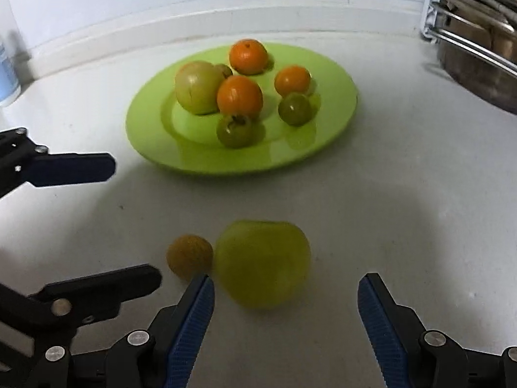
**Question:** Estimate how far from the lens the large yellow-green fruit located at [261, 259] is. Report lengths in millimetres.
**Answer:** roughly 137 mm

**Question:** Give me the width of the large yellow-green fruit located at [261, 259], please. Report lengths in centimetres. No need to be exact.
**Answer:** roughly 5 cm

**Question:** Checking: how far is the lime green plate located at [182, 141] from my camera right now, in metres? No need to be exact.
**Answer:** roughly 0.24 m

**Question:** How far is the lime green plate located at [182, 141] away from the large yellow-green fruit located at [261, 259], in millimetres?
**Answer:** roughly 149 mm

